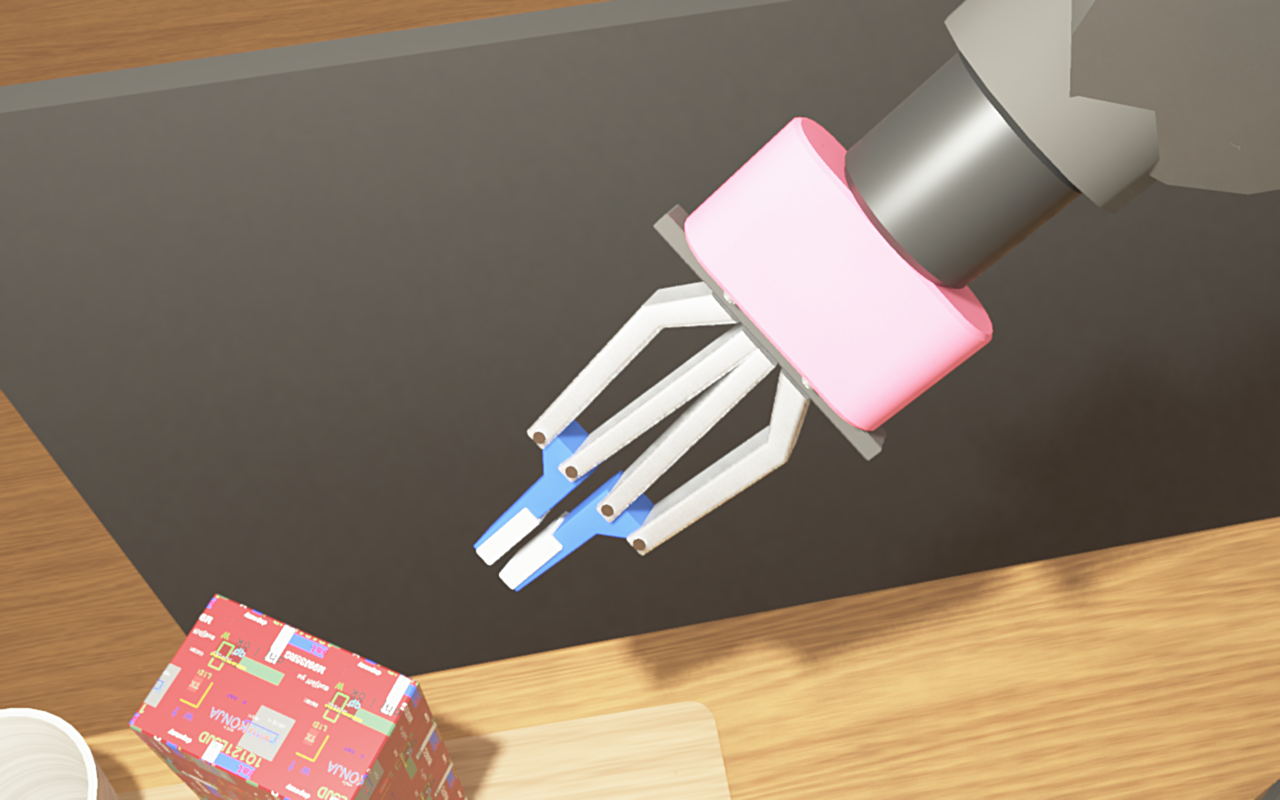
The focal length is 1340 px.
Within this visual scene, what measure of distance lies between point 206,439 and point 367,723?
0.526 meters

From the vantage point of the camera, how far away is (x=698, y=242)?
1.267ft

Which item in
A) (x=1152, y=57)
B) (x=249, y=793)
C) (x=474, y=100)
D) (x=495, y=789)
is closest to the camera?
(x=1152, y=57)

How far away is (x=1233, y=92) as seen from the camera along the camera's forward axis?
0.315 metres

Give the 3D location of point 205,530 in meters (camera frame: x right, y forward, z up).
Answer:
(-0.349, 1.077, -0.105)

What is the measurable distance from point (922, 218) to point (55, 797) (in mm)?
497

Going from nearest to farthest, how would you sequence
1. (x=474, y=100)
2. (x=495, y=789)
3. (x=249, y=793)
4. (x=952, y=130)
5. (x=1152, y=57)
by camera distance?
(x=1152, y=57), (x=952, y=130), (x=249, y=793), (x=495, y=789), (x=474, y=100)

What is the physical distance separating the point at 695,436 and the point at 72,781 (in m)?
0.381

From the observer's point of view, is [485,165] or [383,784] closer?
[383,784]

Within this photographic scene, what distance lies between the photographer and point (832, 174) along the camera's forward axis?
36.7 centimetres

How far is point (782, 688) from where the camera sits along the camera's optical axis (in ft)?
2.210

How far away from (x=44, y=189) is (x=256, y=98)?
0.443ft

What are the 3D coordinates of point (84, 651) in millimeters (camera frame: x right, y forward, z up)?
(-681, 1644, -308)

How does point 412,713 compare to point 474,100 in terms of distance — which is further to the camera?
point 474,100

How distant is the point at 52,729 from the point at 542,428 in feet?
0.961

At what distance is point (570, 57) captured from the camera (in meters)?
0.737

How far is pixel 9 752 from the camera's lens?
586mm

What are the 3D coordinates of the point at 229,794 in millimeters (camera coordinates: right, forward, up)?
(-163, 533, -157)

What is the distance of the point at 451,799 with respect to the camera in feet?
2.001

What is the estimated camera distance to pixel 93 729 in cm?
159.0

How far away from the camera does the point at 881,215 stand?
35.8 centimetres

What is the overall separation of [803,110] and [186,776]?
505 millimetres
